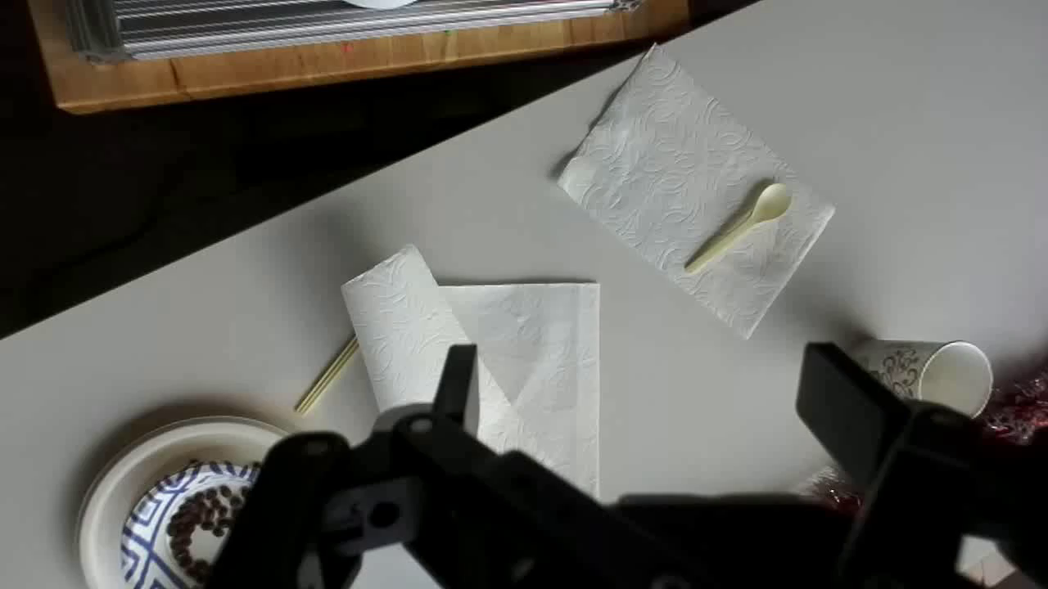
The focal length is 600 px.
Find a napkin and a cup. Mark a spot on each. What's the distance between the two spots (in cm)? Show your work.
Napkin: pixel (683, 177), depth ~ 62.9 cm
Cup: pixel (932, 372), depth ~ 63.4 cm
Difference in the image plane ~ 33.5 cm
Depth difference = 63.4 - 62.9 = 0.5 cm
Total distance = sqrt(difference in the image plane**2 + depth difference**2) = sqrt(33.5**2 + 0.5**2) = 33.5 cm
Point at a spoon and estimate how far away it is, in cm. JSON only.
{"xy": [741, 228], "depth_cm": 64.5}
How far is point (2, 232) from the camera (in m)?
1.226
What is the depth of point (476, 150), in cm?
58.4
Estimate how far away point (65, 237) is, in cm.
125.1
